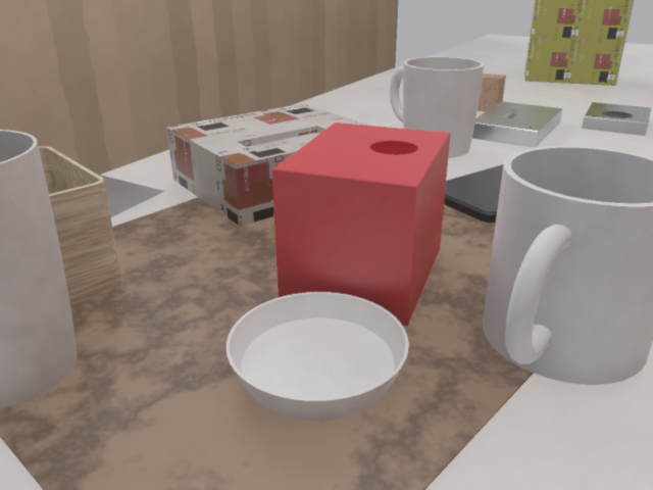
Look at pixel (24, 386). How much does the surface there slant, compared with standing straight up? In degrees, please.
5
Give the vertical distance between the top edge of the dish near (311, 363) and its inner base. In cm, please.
1.2
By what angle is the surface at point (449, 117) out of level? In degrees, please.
86
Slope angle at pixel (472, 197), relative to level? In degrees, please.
0
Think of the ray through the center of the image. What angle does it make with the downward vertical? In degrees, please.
63
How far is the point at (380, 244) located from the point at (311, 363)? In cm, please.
6.5
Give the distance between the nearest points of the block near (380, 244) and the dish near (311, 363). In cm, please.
0.6
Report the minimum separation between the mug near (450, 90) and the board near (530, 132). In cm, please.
1.9
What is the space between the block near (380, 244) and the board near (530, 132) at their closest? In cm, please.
25.2
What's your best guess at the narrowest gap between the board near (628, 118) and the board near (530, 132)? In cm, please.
2.3
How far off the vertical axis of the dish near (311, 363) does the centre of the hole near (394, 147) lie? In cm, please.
9.9
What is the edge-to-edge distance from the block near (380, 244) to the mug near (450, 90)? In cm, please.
18.0
